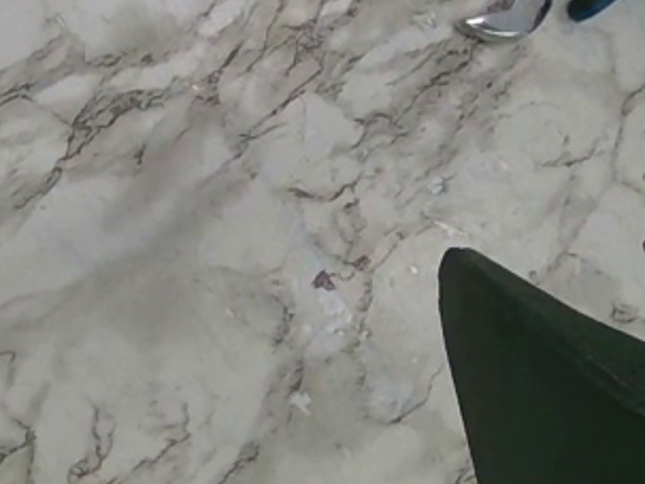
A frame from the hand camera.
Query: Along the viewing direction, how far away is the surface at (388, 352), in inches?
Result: Its depth is about 13.2 inches.
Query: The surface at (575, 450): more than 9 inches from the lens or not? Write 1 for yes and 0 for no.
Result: 0
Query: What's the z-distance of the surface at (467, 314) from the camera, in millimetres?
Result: 138 millimetres.
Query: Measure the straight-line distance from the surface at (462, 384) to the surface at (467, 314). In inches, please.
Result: Somewhere around 0.5 inches.
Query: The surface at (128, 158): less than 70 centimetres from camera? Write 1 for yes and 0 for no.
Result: 1
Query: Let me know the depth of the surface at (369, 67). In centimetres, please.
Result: 33.4 centimetres or so.
